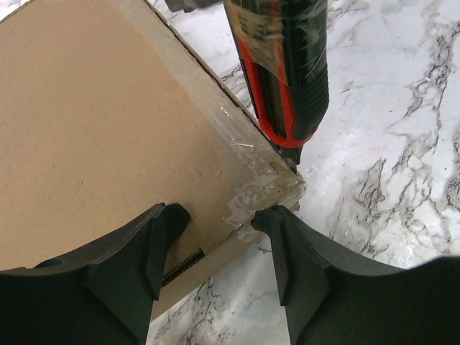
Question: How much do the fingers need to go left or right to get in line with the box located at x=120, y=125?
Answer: Left 0.063 metres.

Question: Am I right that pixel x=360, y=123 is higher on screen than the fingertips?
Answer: Yes.

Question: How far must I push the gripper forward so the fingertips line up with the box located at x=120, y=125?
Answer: 0.056 metres.

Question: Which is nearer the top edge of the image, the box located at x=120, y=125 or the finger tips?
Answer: The box located at x=120, y=125.

